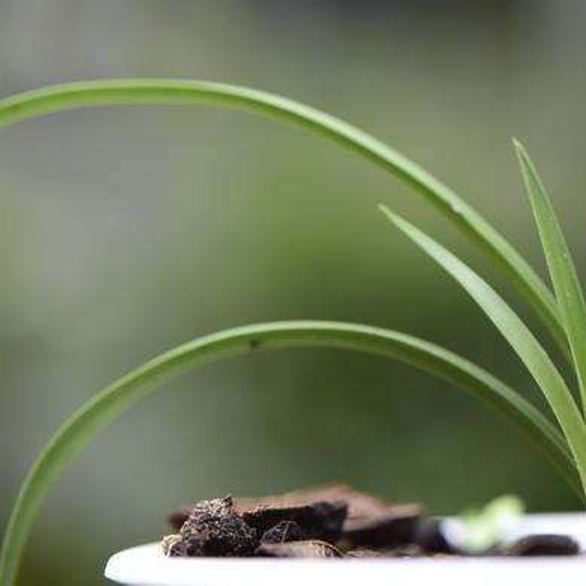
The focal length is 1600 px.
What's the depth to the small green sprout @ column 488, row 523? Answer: 40.2 cm.
